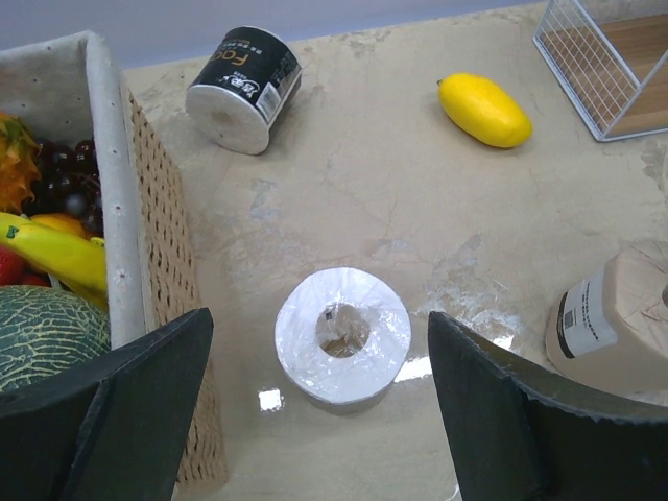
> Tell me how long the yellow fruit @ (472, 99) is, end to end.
11.3cm
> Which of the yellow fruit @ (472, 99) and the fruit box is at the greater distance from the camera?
the yellow fruit
